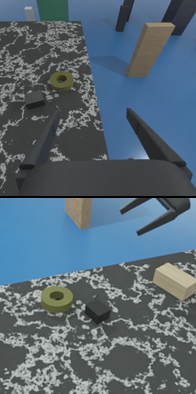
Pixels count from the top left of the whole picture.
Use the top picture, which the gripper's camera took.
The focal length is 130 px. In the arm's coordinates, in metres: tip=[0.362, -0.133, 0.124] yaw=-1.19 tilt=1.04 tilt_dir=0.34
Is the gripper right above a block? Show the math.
Block: at (34, 100)
Where the gripper would land if it went straight down: (86, 146)
Gap right in the image ≈ -0.130 m
Gap up in the image ≈ 0.104 m
Image right, in the arm's axes = (cos(yaw), sin(yaw)) = (cos(-1.19), sin(-1.19)) = (0.372, -0.928)
Image up, in the arm's axes = (-sin(yaw), cos(yaw)) = (0.928, 0.372)
Move = gap right × image right + gap up × image up = -0.130 × (0.372, -0.928) + 0.104 × (0.928, 0.372) = (0.048, 0.159) m
Target = tip + move = (0.362, -0.133) + (0.048, 0.159) = (0.410, 0.026) m
Distance to move = √(0.048² + 0.159²) = 0.166 m
Lined up (within 0.02 m)? 0.166 ≥ 0.02, so no
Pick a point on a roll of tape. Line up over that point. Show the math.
Roll of tape: at (60, 76)
Where the gripper would land if it went straight down: (86, 146)
Gap right in the image ≈ -0.074 m
Gap up in the image ≈ 0.201 m
Image right, in the arm's axes = (cos(yaw), sin(yaw)) = (cos(-1.19), sin(-1.19)) = (0.372, -0.928)
Image up, in the arm's axes = (-sin(yaw), cos(yaw)) = (0.928, 0.372)
Move = gap right × image right + gap up × image up = -0.074 × (0.372, -0.928) + 0.201 × (0.928, 0.372) = (0.159, 0.143) m
Target = tip + move = (0.362, -0.133) + (0.159, 0.143) = (0.521, 0.010) m
Distance to move = √(0.159² + 0.143²) = 0.214 m
Lined up before the move (within 0.02 m)? 0.214 ≥ 0.02, so no
